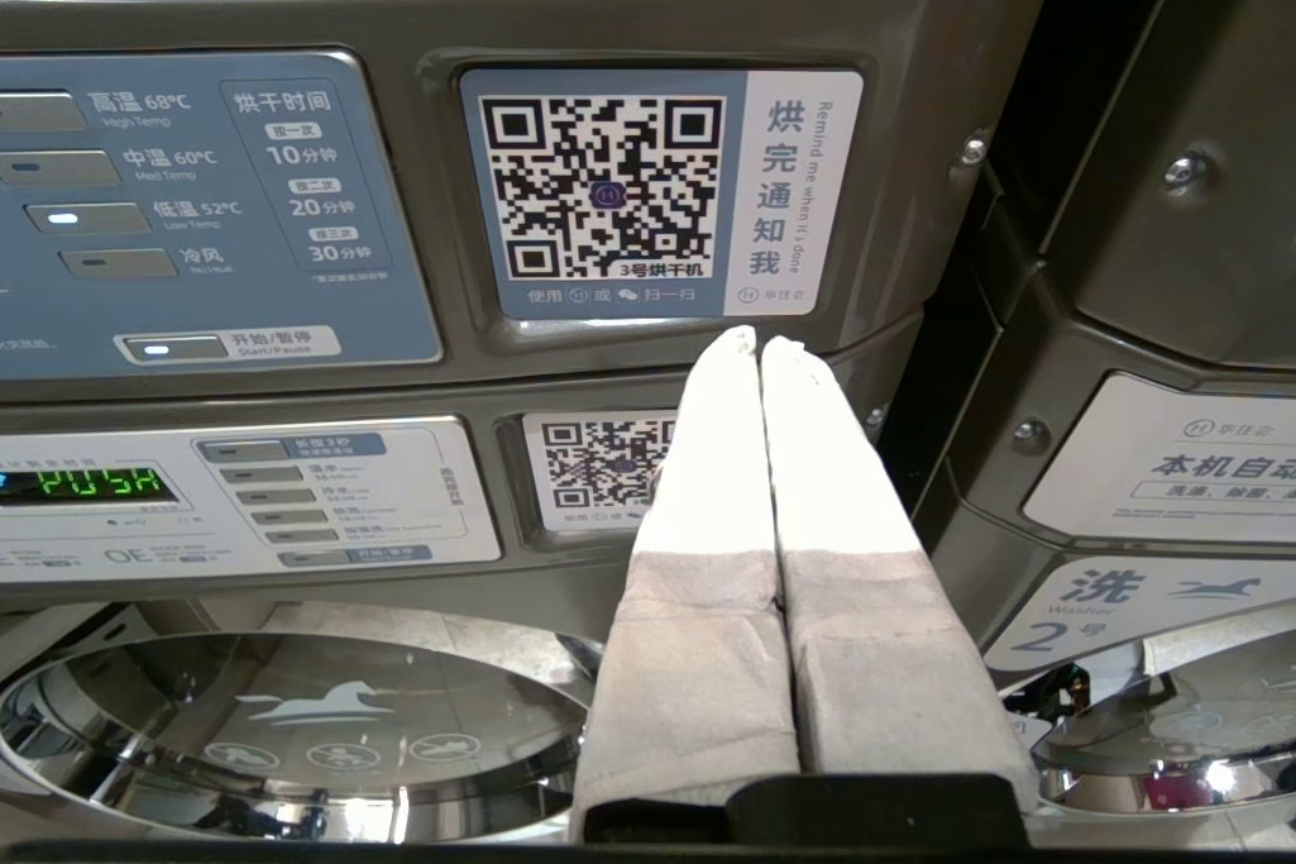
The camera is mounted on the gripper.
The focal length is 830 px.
| the QR label near column 606, row 160 aperture needed | 6.5 centimetres |
